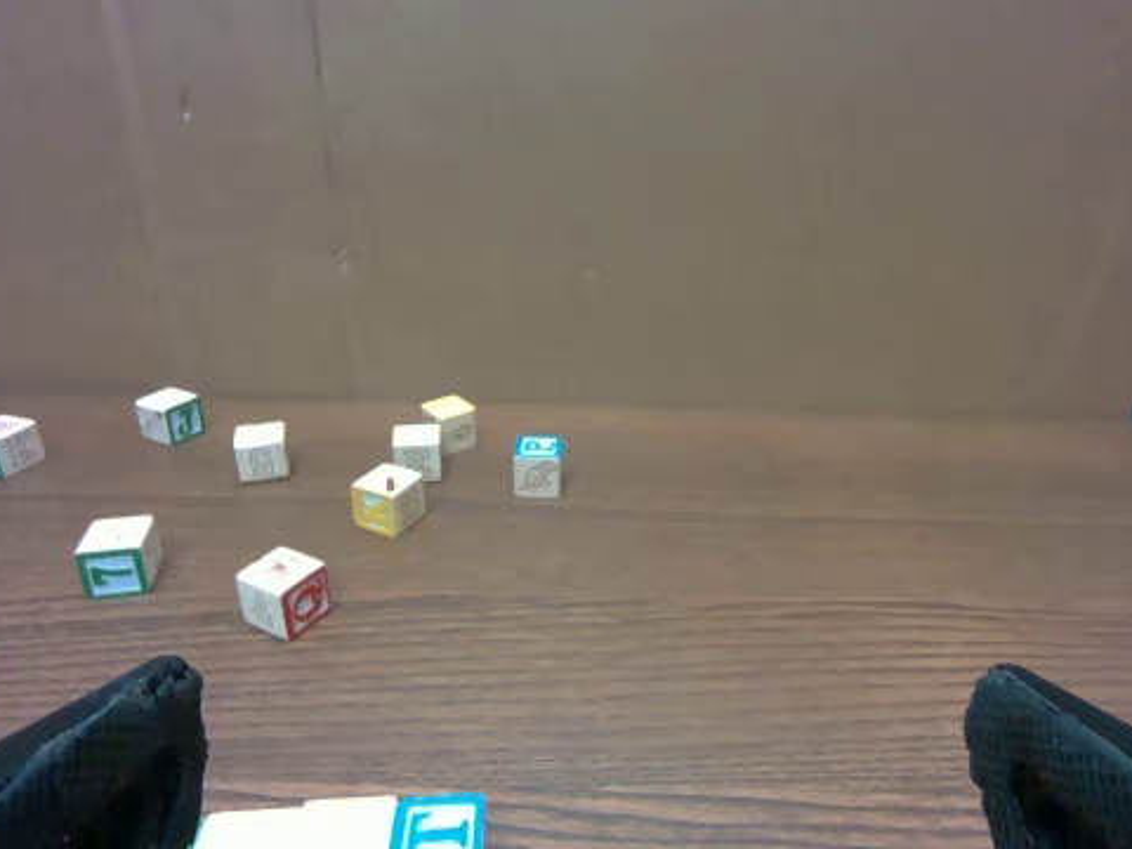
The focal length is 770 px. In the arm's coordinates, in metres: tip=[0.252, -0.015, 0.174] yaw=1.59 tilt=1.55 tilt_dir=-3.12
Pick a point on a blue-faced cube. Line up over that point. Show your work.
Blue-faced cube: at (541, 449)
Where the gripper would land: below the picture
Error right in the picture: about -0.039 m
Error up in the picture: about 0.369 m
Picture right, in the arm's axes = (cos(yaw), sin(yaw)) = (cos(1.59), sin(1.59)) = (-0.019, 1.000)
Picture up, in the arm's axes = (-sin(yaw), cos(yaw)) = (-1.000, -0.019)
Move = error right * picture right + error up * picture up = -0.039 * (-0.019, 1.000) + 0.369 * (-1.000, -0.019) = (-0.368, -0.046) m
Target = tip + move = (0.252, -0.015) + (-0.368, -0.046) = (-0.116, -0.061) m
Length of the move = sqrt((-0.368)^2 + (-0.046)^2) = 0.371 m
Lined up before moving (within 0.02 m)? 0.371 >= 0.02, so no
